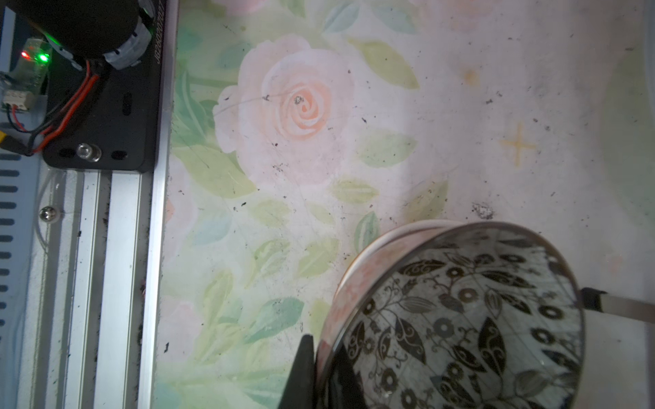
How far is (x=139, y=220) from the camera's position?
170 millimetres

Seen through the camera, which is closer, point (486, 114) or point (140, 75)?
point (140, 75)

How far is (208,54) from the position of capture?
7.01 inches

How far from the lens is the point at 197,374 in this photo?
0.541 ft

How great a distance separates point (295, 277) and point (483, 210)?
0.510ft

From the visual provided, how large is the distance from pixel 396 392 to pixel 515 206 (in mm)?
162

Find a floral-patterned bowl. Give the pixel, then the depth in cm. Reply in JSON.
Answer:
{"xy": [461, 319], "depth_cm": 12.8}

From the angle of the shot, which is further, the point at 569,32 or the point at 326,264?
the point at 569,32

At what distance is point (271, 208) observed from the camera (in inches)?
6.83

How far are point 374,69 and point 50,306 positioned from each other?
11.44 inches

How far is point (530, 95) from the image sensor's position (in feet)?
0.622

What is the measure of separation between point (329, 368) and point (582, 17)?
0.323m

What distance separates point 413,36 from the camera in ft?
0.614

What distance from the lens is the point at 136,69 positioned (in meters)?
0.164

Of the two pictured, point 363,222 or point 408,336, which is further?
point 363,222

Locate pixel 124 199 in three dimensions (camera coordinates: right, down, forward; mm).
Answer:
(-145, -12, 170)

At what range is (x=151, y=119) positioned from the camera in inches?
6.60

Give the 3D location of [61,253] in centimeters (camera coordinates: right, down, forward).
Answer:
(-18.6, 2.4, 16.4)
